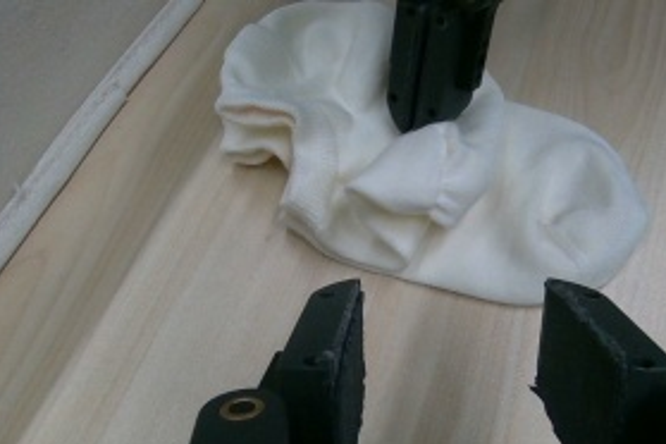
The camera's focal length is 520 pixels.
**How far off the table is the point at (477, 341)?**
Around 0.0 centimetres

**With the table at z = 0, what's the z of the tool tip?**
Around 4.7 centimetres

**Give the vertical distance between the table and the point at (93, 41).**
Around 2.3 centimetres

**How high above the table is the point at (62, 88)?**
Around 2.1 centimetres

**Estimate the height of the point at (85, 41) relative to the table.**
Around 2.5 centimetres

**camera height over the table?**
Around 15.3 centimetres

